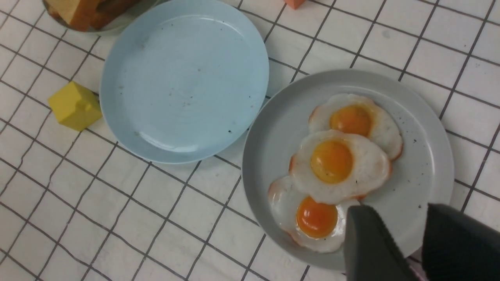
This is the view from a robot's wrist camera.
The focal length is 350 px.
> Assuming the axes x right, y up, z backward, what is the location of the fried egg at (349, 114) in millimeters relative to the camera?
87, 31, -336
